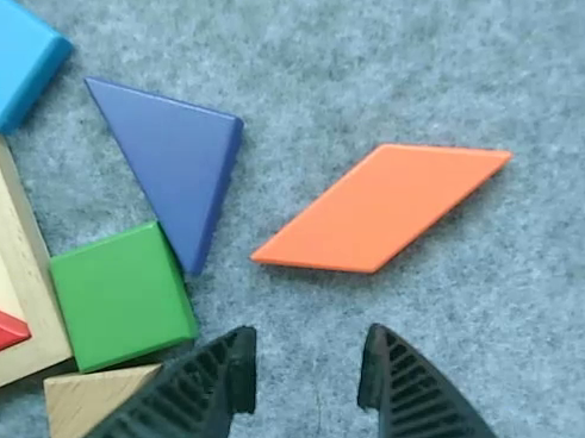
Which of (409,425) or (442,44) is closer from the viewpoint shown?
(409,425)

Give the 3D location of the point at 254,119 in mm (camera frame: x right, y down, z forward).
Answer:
(-12, -30, 166)

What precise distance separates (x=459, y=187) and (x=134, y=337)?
10.2 cm

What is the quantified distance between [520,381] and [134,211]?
0.126 meters

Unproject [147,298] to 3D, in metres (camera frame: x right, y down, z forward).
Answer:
(-0.042, 0.023, 0.156)

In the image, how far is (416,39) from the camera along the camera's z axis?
16.2 centimetres

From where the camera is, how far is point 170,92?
6.64 inches

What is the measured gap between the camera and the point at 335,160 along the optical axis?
0.532 ft

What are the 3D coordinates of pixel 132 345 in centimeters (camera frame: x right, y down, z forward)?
(-4.7, 3.7, 15.5)

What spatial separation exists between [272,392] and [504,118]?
0.106 metres

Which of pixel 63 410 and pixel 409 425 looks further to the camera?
pixel 63 410

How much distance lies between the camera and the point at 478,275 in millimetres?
157

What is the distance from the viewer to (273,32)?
0.546ft

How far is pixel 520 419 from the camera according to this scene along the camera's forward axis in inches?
6.06

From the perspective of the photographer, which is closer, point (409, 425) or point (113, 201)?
point (409, 425)

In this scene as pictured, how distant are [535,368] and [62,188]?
0.502ft

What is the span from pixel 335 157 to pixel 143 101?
2.33 inches

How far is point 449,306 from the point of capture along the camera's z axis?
0.517 feet

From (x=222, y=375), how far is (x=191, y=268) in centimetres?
5.3

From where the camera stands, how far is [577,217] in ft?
0.508

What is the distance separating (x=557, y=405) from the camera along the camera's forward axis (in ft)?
0.502
